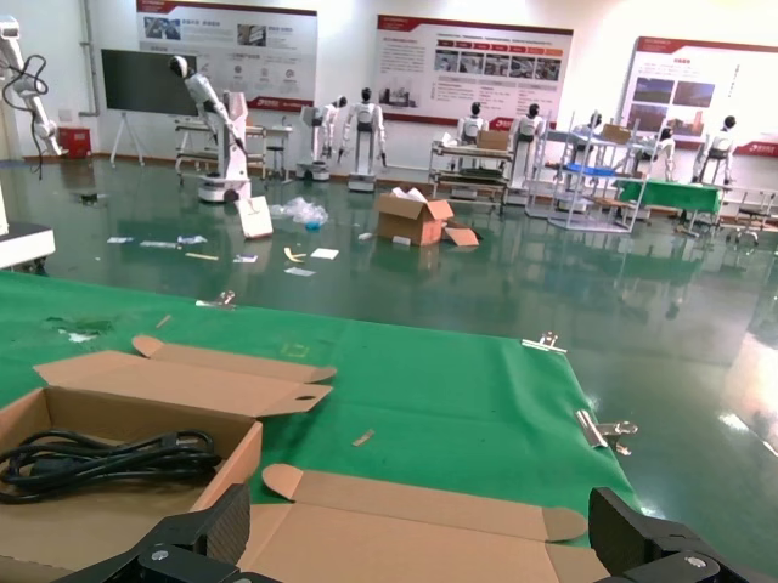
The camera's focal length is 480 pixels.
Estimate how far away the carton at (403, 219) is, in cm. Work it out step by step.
True span: about 64.3 cm
Edges: (378, 216), (442, 224)
Span in the image = sqrt((442 - 378)^2 + (224 - 216)^2) = 64 px
Distance = focal length * true span / span in the image = 480 * 64.3 / 64 = 482.2 cm
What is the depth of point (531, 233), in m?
5.438
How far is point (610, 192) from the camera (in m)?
6.367
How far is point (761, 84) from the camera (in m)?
5.768
